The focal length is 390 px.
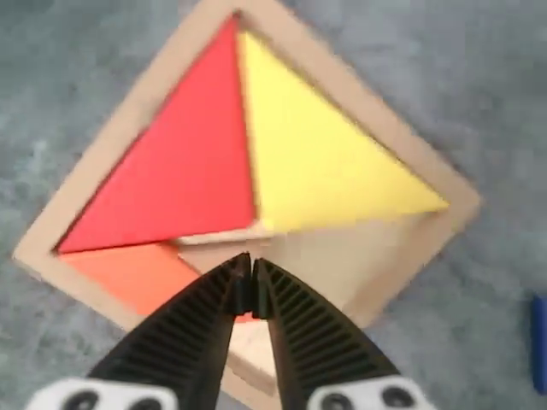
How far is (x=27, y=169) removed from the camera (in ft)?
0.467

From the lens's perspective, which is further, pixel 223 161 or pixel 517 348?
pixel 517 348

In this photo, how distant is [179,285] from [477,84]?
0.135 m

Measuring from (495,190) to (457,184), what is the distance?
2.2cm

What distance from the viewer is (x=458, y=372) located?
0.569 feet

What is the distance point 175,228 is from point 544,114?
0.148 meters

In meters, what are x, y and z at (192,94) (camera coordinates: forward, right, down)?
(0.130, -0.025, -0.036)

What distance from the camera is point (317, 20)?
0.138 meters

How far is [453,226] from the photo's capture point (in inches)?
5.84

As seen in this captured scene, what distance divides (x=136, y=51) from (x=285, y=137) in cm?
6.0

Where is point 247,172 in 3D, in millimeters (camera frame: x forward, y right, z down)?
(136, -8, -10)

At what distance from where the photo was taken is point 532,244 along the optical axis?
0.532ft

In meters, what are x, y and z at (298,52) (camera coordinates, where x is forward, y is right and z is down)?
(0.132, 0.010, -0.050)

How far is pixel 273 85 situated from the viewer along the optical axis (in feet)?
0.433

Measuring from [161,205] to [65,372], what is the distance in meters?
0.087

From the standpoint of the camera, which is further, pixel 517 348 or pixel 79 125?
pixel 517 348

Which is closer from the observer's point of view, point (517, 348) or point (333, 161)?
point (333, 161)

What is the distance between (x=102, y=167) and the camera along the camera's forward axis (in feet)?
0.441

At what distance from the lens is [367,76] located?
14.4cm

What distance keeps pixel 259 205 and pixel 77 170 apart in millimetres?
64

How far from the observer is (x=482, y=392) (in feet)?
0.578
